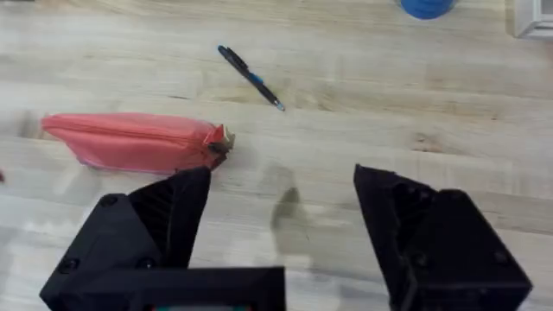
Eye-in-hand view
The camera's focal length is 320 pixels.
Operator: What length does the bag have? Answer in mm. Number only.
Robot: 210
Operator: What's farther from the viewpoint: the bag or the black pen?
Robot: black pen
